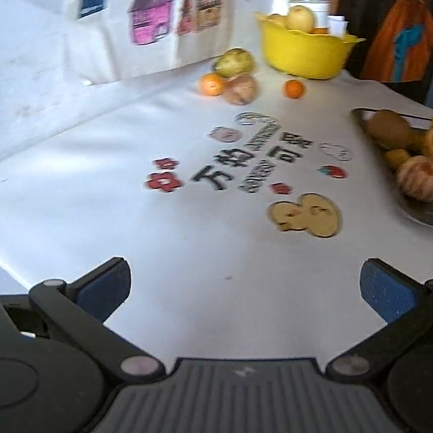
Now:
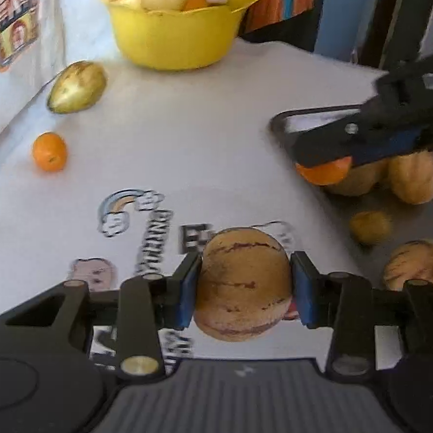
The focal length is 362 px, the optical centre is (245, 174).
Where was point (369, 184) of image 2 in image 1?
[404, 143]
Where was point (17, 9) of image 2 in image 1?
[211, 2]
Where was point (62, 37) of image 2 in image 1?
[230, 33]
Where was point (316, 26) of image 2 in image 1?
[424, 97]
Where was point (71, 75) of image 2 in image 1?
[233, 53]
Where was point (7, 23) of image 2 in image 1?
[205, 7]
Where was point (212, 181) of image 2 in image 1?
[308, 123]
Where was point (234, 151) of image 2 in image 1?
[326, 117]
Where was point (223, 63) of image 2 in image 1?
[332, 82]
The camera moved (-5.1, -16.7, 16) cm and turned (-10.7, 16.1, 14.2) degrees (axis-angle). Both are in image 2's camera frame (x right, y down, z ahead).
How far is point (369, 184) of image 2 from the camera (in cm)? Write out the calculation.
Same point in image 1: (404, 143)
Lens distortion: too large to triangulate
Estimated depth ≈ 29.4 cm
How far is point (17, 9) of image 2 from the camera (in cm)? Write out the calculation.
Same point in image 1: (211, 2)
Lens distortion: too large to triangulate
Estimated depth ≈ 25.6 cm
